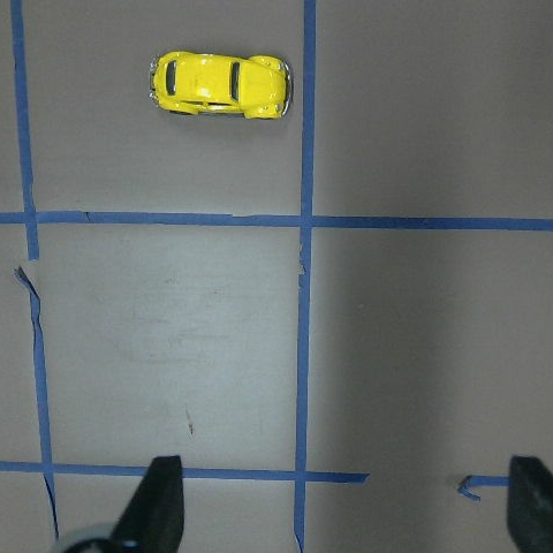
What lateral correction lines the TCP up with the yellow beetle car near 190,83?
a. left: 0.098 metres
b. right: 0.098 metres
a
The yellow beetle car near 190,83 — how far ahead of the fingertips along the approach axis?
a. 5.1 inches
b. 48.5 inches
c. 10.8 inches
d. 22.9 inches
c
